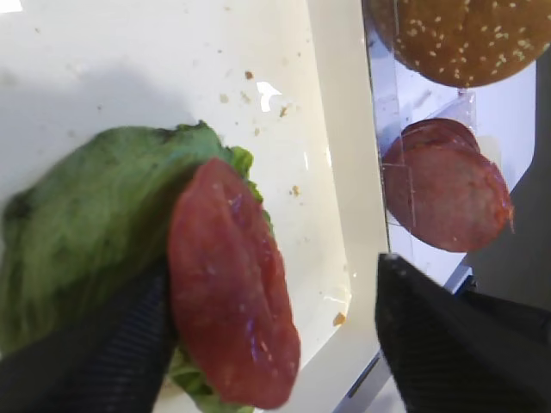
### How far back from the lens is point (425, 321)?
~8.7 centimetres

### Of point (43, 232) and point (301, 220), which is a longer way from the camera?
Point (301, 220)

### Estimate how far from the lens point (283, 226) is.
~20.4 centimetres

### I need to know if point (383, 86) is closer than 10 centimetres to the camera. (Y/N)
N

